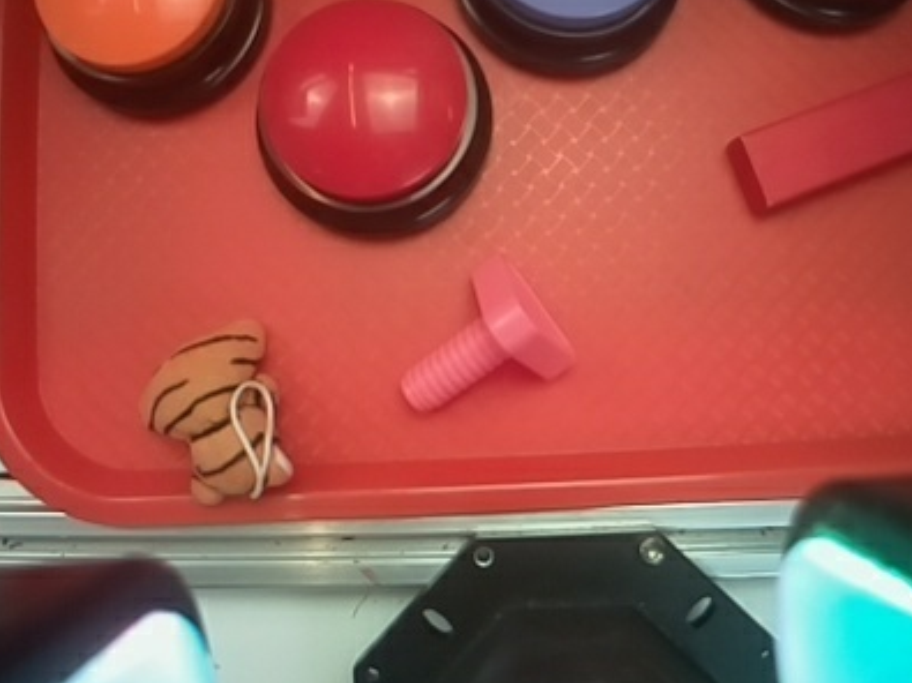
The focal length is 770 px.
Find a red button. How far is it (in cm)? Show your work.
Location: (370, 104)
Endpoints: (257, 116), (481, 116)
Apparent size = 481 - 257 = 224 px
Actual size ≈ 7.9 cm
Depth = focal length * actual size / apparent size = 770 * 7.9 / 224 = 27.2 cm
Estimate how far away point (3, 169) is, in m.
0.283
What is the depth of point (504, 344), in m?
0.245
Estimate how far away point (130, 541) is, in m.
0.288
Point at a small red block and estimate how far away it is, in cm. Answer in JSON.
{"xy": [850, 139], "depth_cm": 28.0}
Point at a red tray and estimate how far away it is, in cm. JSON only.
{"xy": [495, 483], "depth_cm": 28.0}
